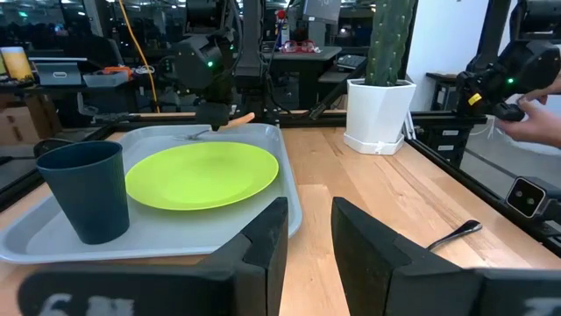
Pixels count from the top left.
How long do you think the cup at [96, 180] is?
0.118m
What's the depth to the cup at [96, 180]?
0.301m
